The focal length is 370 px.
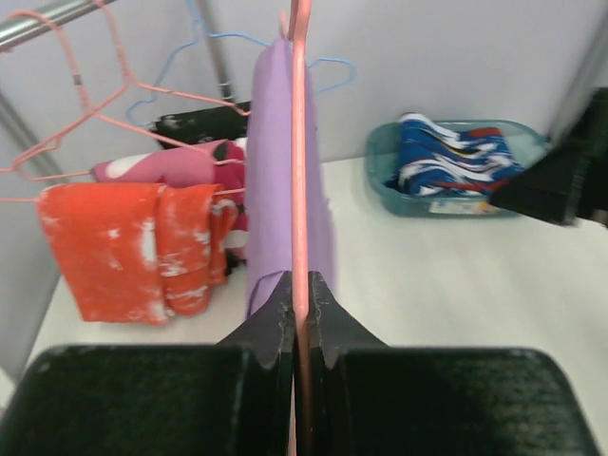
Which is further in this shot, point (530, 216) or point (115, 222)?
point (115, 222)

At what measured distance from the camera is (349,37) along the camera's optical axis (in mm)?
698

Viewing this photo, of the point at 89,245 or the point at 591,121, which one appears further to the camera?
the point at 89,245

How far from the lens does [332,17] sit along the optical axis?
2.185 ft

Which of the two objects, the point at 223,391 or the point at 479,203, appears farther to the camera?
the point at 479,203

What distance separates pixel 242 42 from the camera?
67.7 centimetres

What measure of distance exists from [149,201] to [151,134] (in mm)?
219

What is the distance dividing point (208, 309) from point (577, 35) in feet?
3.016

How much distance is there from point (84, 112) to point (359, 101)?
0.565 metres

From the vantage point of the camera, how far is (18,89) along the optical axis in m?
0.684

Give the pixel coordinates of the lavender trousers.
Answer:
(271, 191)

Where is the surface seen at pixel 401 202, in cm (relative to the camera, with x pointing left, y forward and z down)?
(-18.5, 72.9, -5.5)

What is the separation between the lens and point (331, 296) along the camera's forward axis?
10.8cm

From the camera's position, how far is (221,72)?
619 mm

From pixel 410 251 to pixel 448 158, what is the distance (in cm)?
21.4

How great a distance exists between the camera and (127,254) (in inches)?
20.57

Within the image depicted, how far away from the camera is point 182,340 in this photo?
0.634 m

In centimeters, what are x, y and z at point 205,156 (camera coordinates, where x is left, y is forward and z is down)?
(15.1, 55.0, -11.1)
